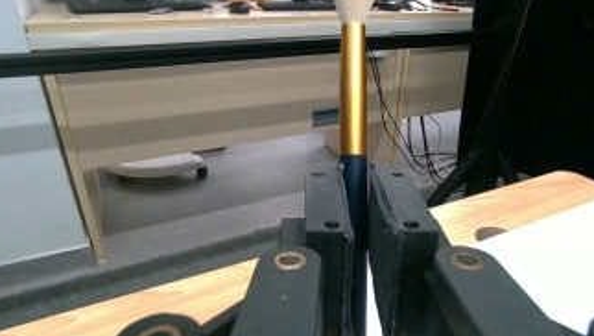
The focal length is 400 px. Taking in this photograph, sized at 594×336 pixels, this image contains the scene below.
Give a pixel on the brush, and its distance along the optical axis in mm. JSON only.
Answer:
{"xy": [351, 93], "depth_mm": 94}

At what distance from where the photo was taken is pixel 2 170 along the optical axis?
3.684 ft

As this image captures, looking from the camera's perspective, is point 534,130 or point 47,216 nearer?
point 47,216

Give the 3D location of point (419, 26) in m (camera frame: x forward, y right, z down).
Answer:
(1.449, 0.449, -0.515)

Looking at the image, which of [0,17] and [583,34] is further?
[583,34]

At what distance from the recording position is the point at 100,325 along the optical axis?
1.090 ft

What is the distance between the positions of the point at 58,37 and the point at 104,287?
724mm

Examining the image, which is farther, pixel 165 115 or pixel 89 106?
pixel 165 115

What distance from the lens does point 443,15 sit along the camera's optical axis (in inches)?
58.30

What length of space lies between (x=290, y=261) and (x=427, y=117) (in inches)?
74.08

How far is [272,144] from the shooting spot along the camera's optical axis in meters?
2.253

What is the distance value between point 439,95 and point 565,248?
56.08 inches

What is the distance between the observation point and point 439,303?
67mm

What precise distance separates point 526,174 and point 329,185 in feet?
5.597

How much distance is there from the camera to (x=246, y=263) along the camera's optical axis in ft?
1.324

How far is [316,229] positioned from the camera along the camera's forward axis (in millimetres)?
76

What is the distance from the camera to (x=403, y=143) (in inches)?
68.29

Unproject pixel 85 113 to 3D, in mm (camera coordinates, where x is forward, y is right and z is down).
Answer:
(1186, -611, -157)
